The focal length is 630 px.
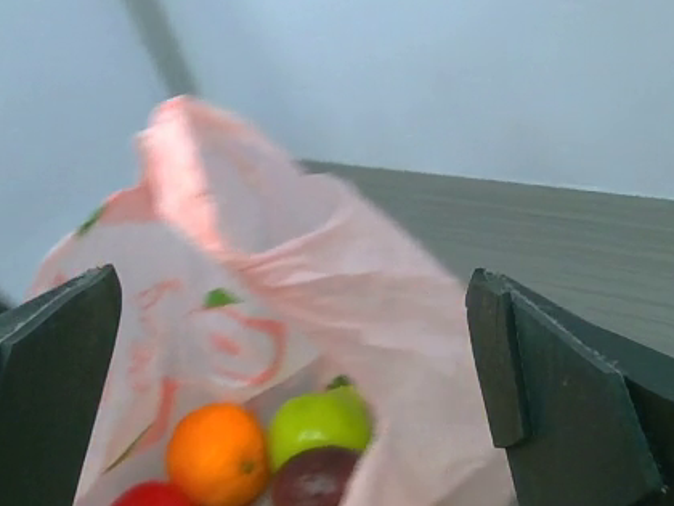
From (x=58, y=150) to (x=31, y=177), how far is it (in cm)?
4.7

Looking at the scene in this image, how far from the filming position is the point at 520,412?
0.126 meters

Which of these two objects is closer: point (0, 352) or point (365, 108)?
point (0, 352)

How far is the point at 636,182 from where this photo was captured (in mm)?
585

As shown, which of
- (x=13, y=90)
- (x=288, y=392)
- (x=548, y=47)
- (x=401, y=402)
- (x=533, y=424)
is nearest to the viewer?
(x=533, y=424)

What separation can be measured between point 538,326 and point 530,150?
542mm

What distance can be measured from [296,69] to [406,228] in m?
0.233

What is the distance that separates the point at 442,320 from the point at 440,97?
1.358 feet

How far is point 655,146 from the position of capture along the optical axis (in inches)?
21.78

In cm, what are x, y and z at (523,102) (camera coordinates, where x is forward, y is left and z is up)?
(59.2, -17.5, 14.2)

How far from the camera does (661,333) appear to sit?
48.0 centimetres

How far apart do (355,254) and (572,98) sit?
15.76 inches

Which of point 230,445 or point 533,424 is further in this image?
point 230,445

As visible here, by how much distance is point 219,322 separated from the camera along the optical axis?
39.9 centimetres

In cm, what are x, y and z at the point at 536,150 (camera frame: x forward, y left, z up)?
(61.9, -19.5, 10.1)

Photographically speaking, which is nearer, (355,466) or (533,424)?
(533,424)

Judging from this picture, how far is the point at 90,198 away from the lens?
0.781 metres

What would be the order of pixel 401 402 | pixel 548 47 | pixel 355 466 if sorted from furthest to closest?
pixel 548 47 → pixel 355 466 → pixel 401 402

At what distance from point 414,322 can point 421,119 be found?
1.454 ft

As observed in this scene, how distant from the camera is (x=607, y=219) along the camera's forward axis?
58.4 centimetres

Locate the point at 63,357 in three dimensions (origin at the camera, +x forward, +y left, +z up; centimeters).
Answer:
(11.7, 5.2, -2.0)

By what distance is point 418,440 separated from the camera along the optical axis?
28.7cm

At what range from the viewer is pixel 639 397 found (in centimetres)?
8.4
